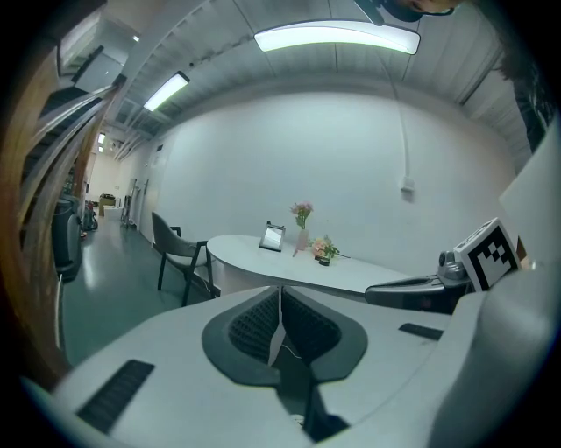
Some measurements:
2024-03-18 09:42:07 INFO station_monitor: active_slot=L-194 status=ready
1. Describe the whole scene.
In a fisheye view, a dark gripper is in the foreground, with a white table holding flowers and a small framed or screen-like object beyond it. A chair stands by the table, and a corridor with a greenish floor stretches away on the left. Bright ceiling lights hang above, and a block with a black-and-white marker is on the right.
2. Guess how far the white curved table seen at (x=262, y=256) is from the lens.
The white curved table seen at (x=262, y=256) sits about 540 mm away.
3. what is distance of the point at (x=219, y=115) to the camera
Somewhere near 1428 mm.
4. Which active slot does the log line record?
L-194
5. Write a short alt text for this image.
Fisheye view past a dark gripper toward a white table with flowers in an indoor room.
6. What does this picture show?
It shows a wide-angle indoor view from a gripper, with a white table, flowers and a chair against a plain white wall.
